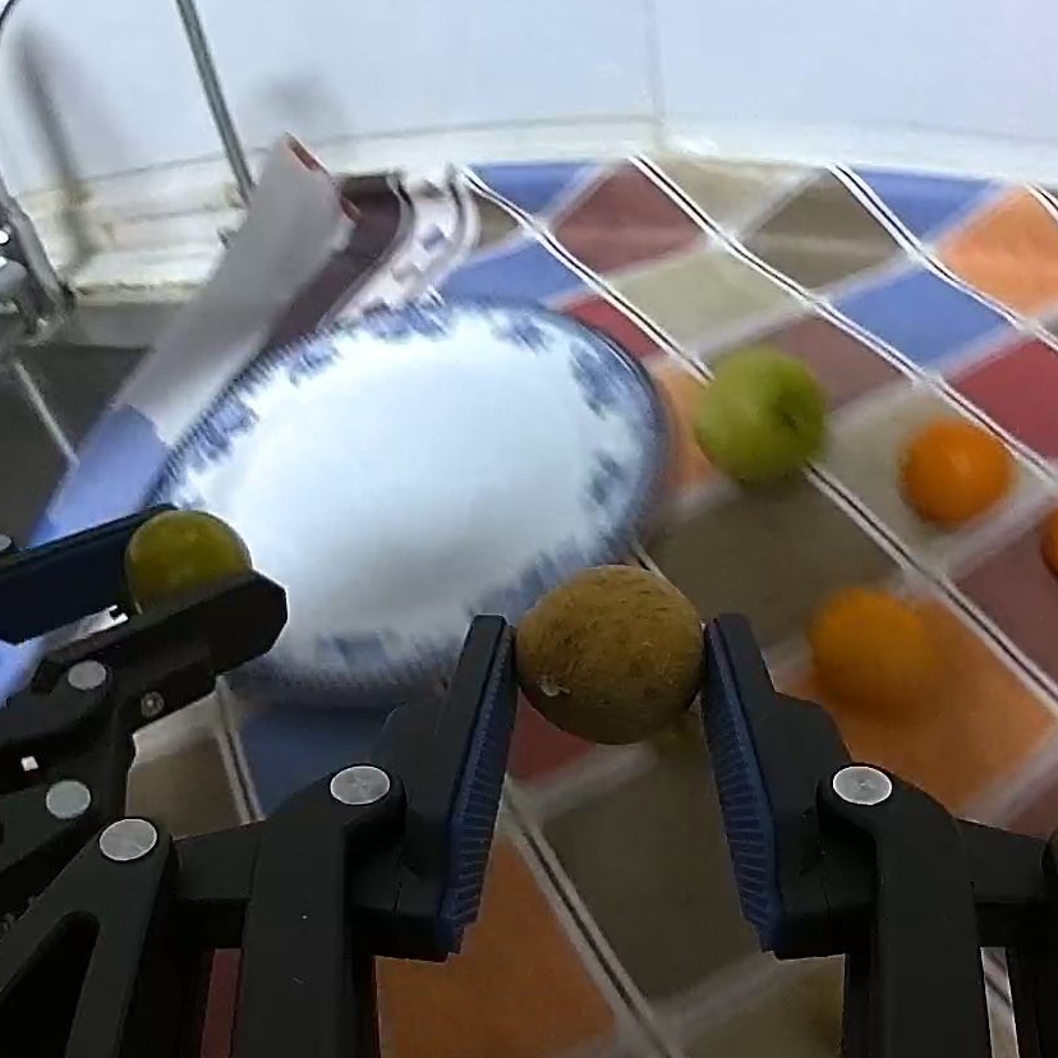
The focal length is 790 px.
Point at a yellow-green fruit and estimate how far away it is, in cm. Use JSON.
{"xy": [613, 643], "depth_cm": 11.1}
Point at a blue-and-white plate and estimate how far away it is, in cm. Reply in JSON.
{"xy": [415, 470], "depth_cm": 31.3}
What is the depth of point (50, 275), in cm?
51.2
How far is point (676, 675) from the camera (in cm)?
11.0
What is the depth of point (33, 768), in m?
0.08
